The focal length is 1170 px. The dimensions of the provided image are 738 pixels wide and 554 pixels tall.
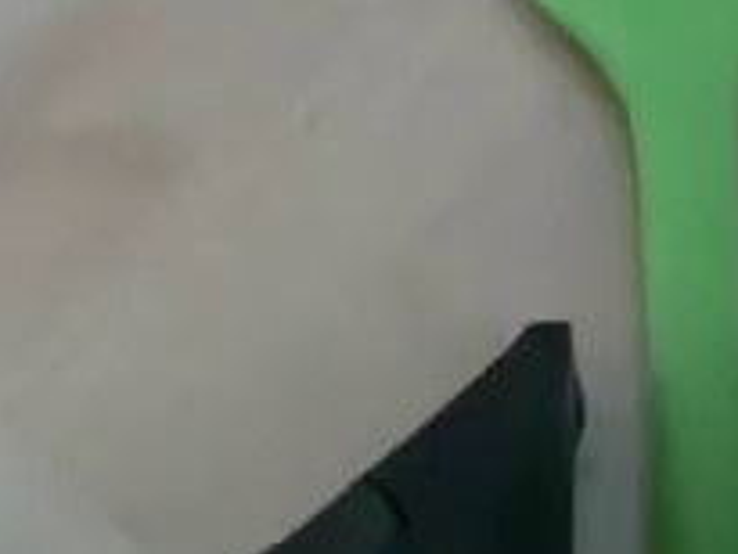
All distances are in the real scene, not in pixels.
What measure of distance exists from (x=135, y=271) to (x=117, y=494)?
0.067ft

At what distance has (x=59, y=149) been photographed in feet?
0.395

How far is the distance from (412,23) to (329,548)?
0.212 feet

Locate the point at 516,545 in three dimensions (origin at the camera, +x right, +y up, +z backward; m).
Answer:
(0.010, -0.017, -0.077)

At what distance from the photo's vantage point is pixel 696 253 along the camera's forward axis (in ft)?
0.350

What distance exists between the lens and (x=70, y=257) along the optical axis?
0.386 feet

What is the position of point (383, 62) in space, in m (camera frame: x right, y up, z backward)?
(0.002, 0.022, -0.119)

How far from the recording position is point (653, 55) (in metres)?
0.112

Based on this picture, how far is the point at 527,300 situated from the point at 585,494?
1.9 cm

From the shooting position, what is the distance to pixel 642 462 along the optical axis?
0.346ft

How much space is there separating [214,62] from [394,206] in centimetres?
2.4

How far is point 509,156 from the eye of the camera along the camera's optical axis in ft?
0.375

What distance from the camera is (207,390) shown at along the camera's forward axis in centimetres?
11.2

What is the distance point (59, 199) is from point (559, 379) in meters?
0.054

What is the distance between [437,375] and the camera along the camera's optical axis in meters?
0.109

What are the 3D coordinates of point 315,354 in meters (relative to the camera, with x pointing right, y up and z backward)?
(-0.004, -0.007, -0.111)

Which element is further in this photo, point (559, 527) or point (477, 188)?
point (477, 188)

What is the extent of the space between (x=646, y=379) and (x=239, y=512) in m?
0.038

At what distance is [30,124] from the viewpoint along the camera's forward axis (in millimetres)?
122

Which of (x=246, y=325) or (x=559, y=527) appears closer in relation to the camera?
(x=559, y=527)
